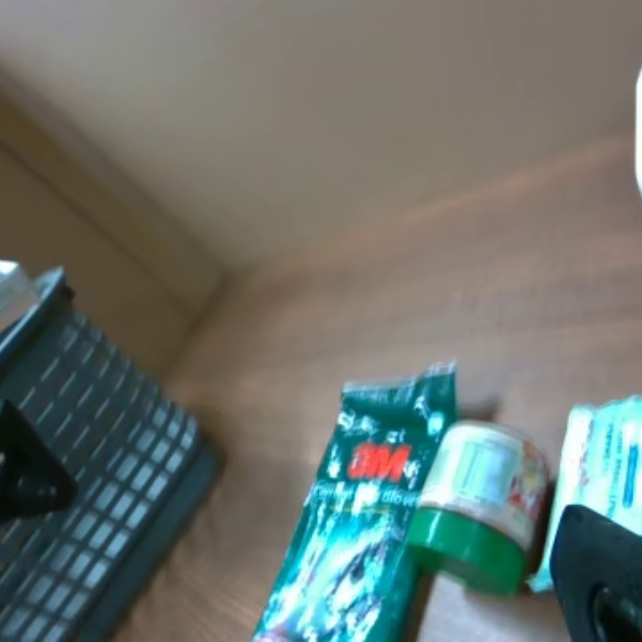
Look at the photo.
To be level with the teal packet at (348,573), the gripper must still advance 226 mm.
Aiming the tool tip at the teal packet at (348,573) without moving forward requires 51 mm to the right and 262 mm down.
